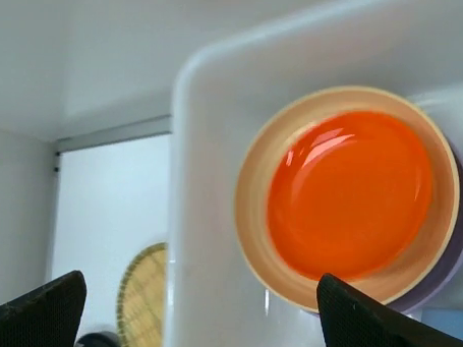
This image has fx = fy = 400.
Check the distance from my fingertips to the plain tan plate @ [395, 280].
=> 22.7 cm
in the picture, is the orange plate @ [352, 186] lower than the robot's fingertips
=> no
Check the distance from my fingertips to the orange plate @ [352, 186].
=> 24.8 cm
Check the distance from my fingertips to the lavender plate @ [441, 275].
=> 24.2 cm
